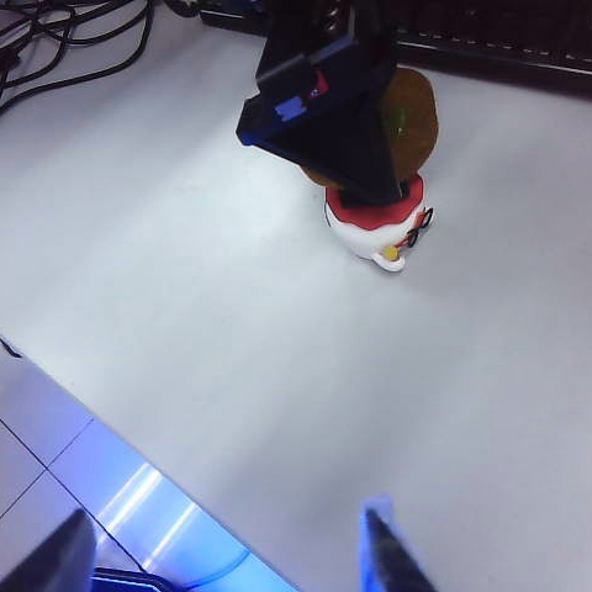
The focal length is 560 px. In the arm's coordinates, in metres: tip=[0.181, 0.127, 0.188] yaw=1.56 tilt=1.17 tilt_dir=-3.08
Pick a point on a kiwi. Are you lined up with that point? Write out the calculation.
Kiwi: pixel (422, 114)
Where the gripper would land, going straight down: below the picture
Gap right in the picture ~ 0.058 m
Gap up in the picture ~ 0.188 m
Picture right, in the arm's axes = (cos(yaw), sin(yaw)) = (cos(1.56), sin(1.56)) = (0.011, 1.000)
Picture up, in the arm's axes = (-sin(yaw), cos(yaw)) = (-1.000, 0.011)
Move = gap right * picture right + gap up * picture up = 0.058 * (0.011, 1.000) + 0.188 * (-1.000, 0.011) = (-0.187, 0.060) m
New position = tip + move = (0.181, 0.127) + (-0.187, 0.060) = (-0.006, 0.187) m
Distance to move = sqrt((-0.187)**2 + 0.060**2) = 0.196 m
Lined up (within 0.02 m)? 0.196 >= 0.02, so no
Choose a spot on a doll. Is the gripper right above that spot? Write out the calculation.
Doll: pixel (376, 233)
Where the gripper would land, going straight down: below the picture
Gap right in the picture ~ 0.035 m
Gap up in the picture ~ 0.170 m
Picture right, in the arm's axes = (cos(yaw), sin(yaw)) = (cos(1.56), sin(1.56)) = (0.011, 1.000)
Picture up, in the arm's axes = (-sin(yaw), cos(yaw)) = (-1.000, 0.011)
Move = gap right * picture right + gap up * picture up = 0.035 * (0.011, 1.000) + 0.170 * (-1.000, 0.011) = (-0.170, 0.037) m
New position = tip + move = (0.181, 0.127) + (-0.170, 0.037) = (0.011, 0.164) m
Distance to move = sqrt((-0.170)**2 + 0.037**2) = 0.174 m
Lined up (within 0.02 m)? 0.174 >= 0.02, so no
